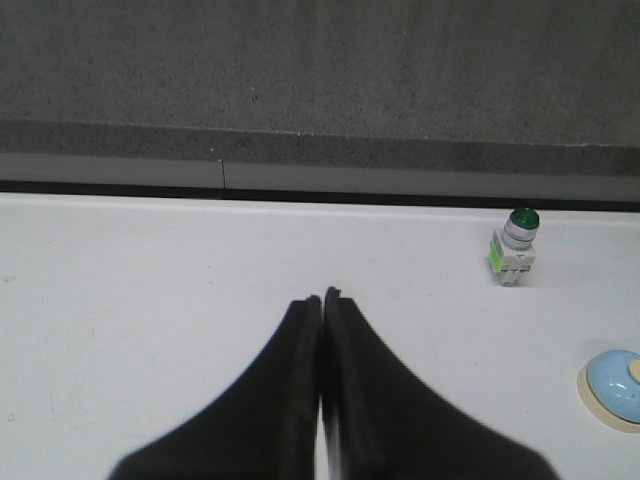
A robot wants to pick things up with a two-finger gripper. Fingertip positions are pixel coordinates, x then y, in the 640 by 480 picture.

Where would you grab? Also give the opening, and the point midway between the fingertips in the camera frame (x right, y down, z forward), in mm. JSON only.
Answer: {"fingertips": [[489, 231], [541, 239]], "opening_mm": 48, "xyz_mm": [184, 17, 466]}

